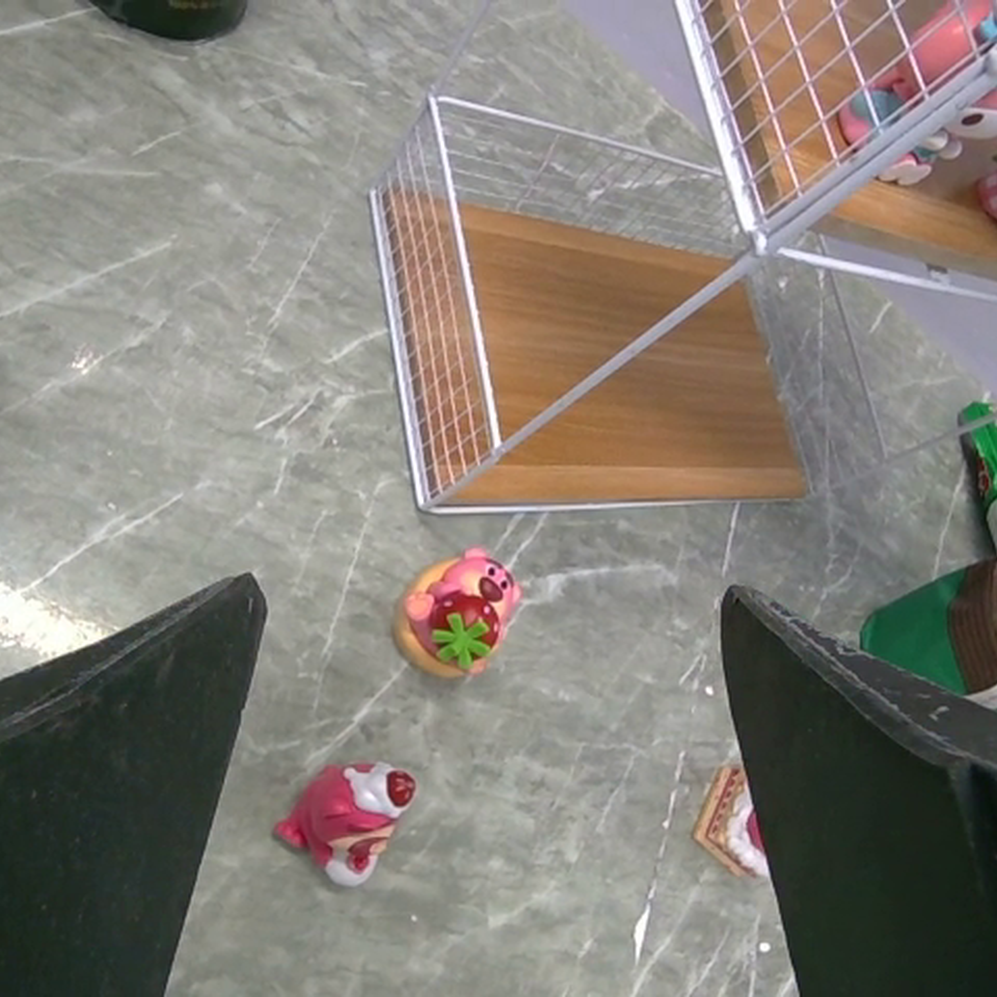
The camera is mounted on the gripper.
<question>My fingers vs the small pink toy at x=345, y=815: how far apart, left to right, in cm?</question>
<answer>My estimate is 6.1 cm to the left.</answer>
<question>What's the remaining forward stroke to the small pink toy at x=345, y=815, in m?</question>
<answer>0.022 m.</answer>
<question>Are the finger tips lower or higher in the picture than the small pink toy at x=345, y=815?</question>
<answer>The finger tips are higher in the picture.</answer>
